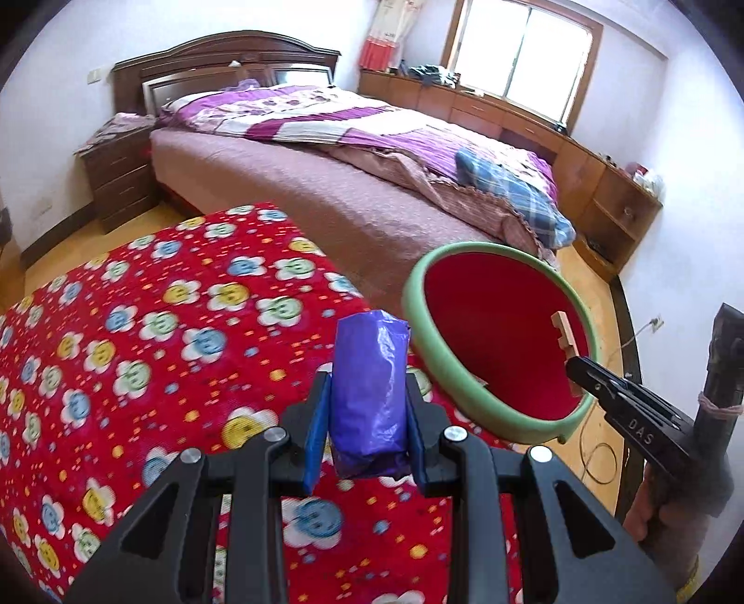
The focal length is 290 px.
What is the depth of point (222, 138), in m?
0.917
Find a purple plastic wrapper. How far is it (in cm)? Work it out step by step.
Position in the image: (370, 353)
Opposite edges: (331, 394), (405, 393)
Apparent size = √((405 − 331)² + (394 − 393)²) = 74 px
Real size ≈ 2.8 cm
Distance from the camera = focal length × real size ÷ apparent size = 290 × 2.8 ÷ 74 = 11.0 cm
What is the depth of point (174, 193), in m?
1.151
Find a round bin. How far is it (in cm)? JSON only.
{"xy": [479, 305], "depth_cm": 37.7}
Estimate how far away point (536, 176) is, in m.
1.107
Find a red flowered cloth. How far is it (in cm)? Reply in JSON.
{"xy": [184, 338], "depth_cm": 20.5}
